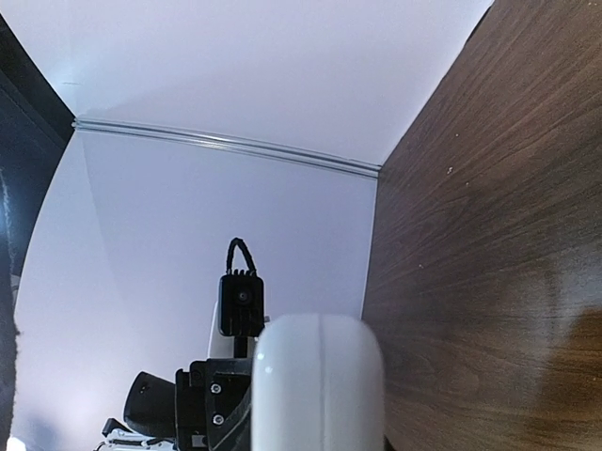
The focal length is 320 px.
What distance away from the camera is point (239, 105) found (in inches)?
26.95

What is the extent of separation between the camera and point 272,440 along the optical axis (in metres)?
0.05

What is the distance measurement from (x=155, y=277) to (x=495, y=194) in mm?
720

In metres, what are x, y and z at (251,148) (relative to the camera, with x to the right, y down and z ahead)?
(-0.143, -0.198, 0.825)

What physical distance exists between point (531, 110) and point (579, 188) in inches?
3.96

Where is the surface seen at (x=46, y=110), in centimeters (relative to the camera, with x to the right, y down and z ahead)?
(-203.7, -89.2, 182.6)

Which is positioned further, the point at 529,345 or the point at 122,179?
the point at 122,179

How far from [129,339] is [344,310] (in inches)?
20.81

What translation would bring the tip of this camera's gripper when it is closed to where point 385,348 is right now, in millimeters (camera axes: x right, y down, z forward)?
(131, 152, 401)

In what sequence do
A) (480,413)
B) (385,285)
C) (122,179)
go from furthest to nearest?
(122,179) > (385,285) > (480,413)

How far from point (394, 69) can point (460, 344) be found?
44.7 centimetres

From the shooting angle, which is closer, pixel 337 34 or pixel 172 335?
pixel 337 34

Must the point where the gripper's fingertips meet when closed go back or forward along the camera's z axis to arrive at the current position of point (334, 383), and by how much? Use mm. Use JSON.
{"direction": "back", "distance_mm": 32}

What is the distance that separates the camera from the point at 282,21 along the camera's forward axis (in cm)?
44.5

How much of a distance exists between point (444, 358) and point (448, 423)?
0.244 feet

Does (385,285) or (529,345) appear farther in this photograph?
(385,285)

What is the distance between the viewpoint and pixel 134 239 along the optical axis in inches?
28.90

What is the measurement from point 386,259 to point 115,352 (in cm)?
67.1

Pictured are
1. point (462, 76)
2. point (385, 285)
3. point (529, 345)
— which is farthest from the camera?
point (385, 285)

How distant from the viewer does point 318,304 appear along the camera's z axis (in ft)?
2.38

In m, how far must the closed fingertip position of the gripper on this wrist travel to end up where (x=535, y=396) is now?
0.19

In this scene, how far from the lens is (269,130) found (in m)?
0.76

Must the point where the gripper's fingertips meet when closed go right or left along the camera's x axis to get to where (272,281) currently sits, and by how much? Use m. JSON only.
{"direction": "left", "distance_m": 0.079}

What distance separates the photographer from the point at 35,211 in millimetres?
1874

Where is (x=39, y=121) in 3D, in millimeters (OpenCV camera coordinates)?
(-2107, -807, 1821)

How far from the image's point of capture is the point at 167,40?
0.50m

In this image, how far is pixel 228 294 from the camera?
0.800ft
